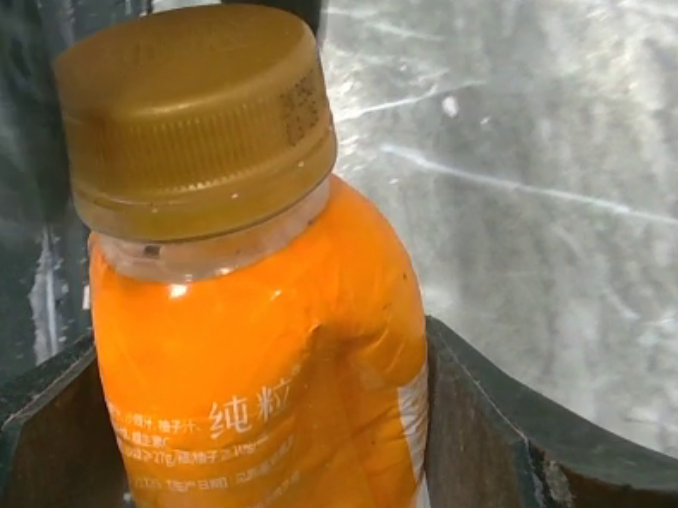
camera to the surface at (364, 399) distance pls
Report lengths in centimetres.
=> Somewhere near 11.0 centimetres.
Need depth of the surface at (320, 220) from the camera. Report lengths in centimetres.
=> It's about 9.9 centimetres away.
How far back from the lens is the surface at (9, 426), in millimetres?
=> 84 millimetres from the camera.
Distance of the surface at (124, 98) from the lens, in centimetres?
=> That's 8.1 centimetres.
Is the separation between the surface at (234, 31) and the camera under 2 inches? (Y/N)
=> N
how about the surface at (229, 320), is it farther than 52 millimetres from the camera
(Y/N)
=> Y
